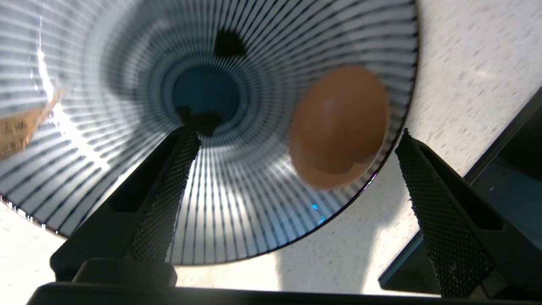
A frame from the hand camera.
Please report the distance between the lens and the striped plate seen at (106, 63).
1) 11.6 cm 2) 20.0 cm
1)
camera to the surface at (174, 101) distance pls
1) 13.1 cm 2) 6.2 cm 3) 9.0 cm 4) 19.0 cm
1)
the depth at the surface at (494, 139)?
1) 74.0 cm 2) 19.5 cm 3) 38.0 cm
2)
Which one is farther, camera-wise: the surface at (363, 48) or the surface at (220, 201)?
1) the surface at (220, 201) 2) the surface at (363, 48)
1)
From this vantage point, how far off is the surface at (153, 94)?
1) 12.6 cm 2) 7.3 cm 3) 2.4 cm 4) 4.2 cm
1)
